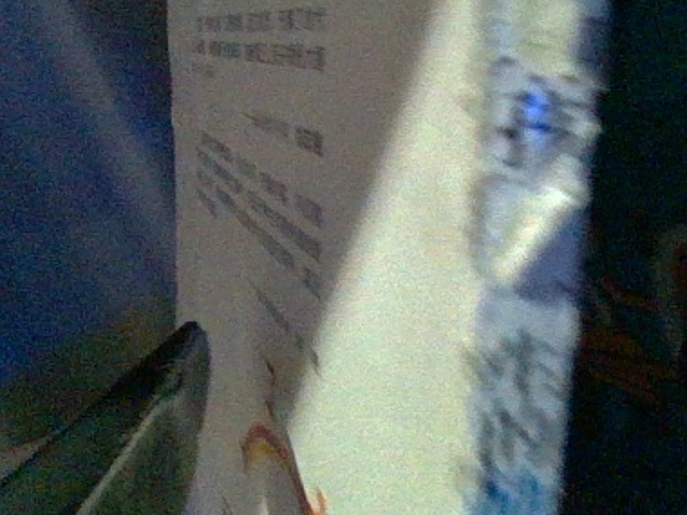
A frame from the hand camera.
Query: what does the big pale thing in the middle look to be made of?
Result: paper or card
Query: What's the camera depth reading for the spot at column 342, row 120? Use a full sentence.
Result: In this image, the depth of the spot at column 342, row 120 is roughly 7.4 centimetres.
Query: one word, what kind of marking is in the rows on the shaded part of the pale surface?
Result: text
Query: Let me check the distance from the spot at column 342, row 120 to the spot at pixel column 317, row 355. Use a full sentence.
Result: The 3D distance between the spot at column 342, row 120 and the spot at pixel column 317, row 355 comes to 3.0 centimetres.
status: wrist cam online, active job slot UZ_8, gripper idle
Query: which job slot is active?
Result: UZ_8
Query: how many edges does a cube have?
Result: 12 edges
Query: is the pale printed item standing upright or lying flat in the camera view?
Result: upright in the view
Query: Let me know the depth of the spot at pixel column 519, row 125. Use a full sentence.
Result: The spot at pixel column 519, row 125 sits 5.3 centimetres from the camera.
Query: Report the depth value at the spot at pixel column 317, row 208. Use a full sentence.
Result: In this image, the depth of the spot at pixel column 317, row 208 is roughly 8.4 centimetres.
